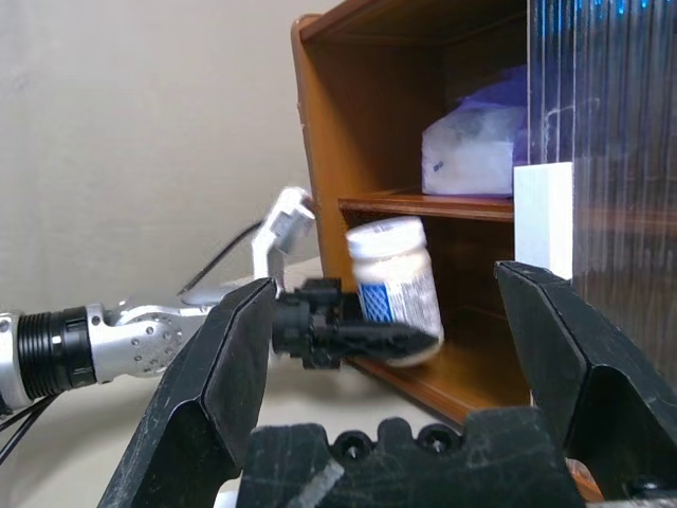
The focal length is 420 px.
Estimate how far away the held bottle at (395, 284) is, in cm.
28.7
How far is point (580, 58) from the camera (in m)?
0.183
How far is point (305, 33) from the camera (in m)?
0.330
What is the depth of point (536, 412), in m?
0.060
